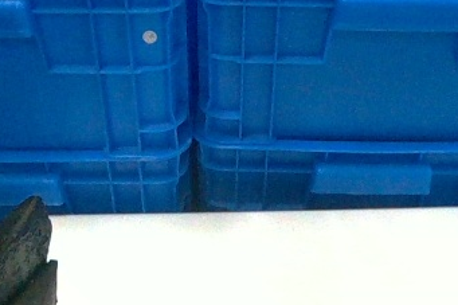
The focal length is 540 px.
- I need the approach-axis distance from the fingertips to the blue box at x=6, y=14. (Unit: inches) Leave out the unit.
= 10.8
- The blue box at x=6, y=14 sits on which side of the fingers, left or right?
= left
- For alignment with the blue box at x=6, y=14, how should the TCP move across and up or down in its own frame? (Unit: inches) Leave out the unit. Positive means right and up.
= [-6.3, -2.8]
